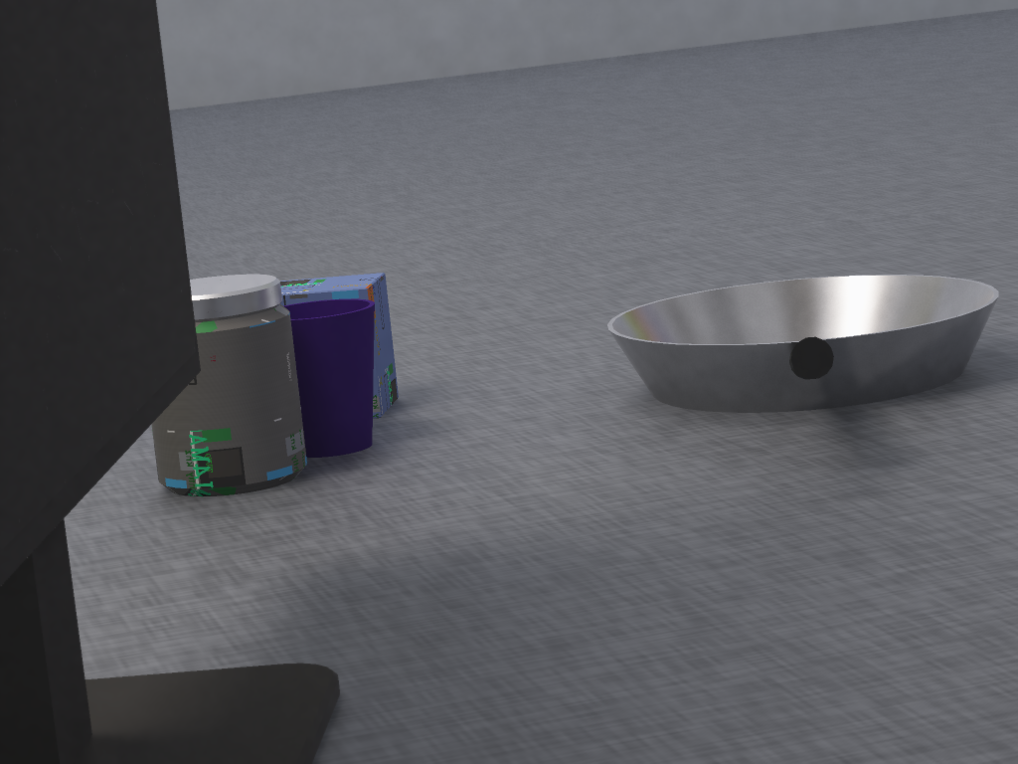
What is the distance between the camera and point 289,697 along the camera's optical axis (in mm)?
1121

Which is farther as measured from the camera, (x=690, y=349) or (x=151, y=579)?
(x=690, y=349)

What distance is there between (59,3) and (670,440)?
0.58 m

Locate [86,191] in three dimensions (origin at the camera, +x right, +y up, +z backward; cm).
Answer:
(-17.0, 7.7, -112.7)

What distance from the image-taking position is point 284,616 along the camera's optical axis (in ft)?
4.23

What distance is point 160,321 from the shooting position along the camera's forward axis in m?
1.25

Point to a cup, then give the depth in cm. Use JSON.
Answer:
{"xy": [335, 373], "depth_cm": 163.0}

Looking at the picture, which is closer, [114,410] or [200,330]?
[114,410]

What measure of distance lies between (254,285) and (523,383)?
0.981 ft

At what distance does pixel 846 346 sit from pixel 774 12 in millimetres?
3335

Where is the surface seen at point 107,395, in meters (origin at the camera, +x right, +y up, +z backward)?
(-0.162, -0.005, -1.132)

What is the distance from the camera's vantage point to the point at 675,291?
7.002 feet

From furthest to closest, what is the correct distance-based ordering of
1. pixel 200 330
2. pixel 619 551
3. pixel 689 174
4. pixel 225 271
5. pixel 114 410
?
pixel 689 174 → pixel 225 271 → pixel 200 330 → pixel 619 551 → pixel 114 410

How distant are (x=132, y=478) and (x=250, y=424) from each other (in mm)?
116

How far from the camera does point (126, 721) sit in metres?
1.11

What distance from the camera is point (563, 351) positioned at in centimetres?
192.1

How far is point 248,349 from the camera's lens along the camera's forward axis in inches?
61.00

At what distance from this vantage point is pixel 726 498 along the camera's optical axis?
4.705ft
